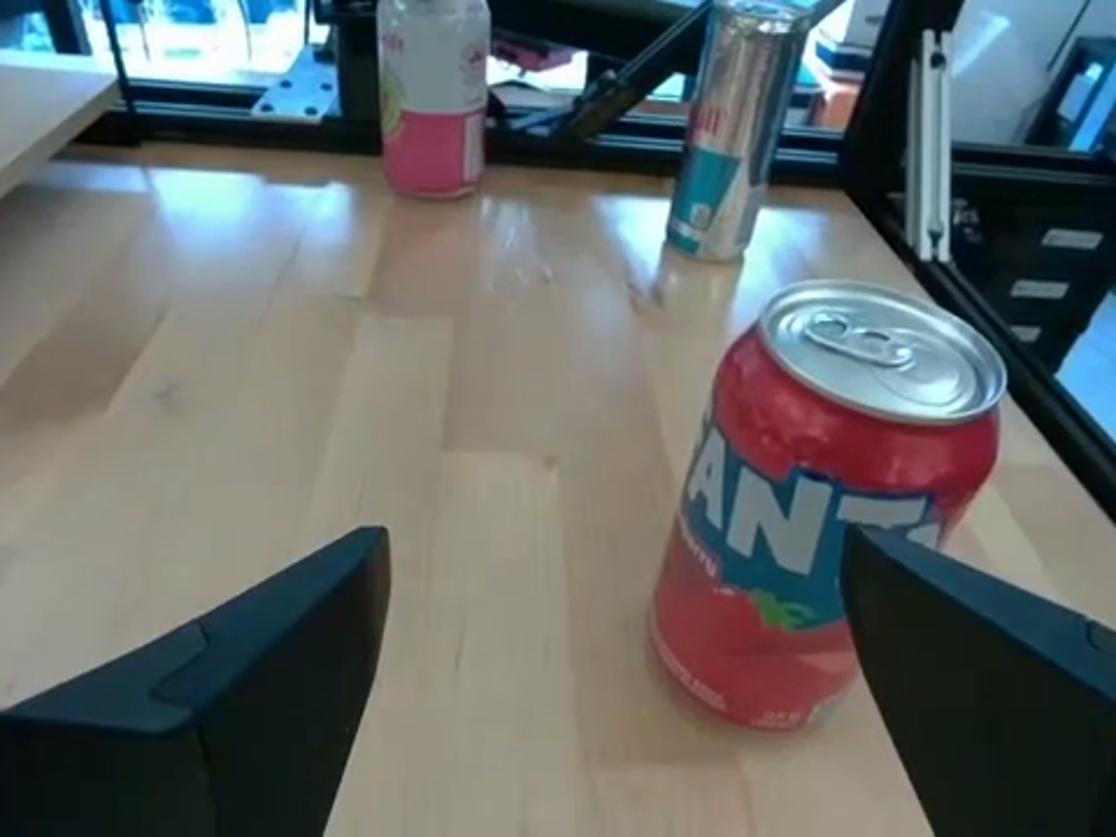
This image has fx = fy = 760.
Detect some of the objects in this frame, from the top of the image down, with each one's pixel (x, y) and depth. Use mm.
- silver blue can: [752, 52]; 387 mm
- red soda can: [845, 403]; 155 mm

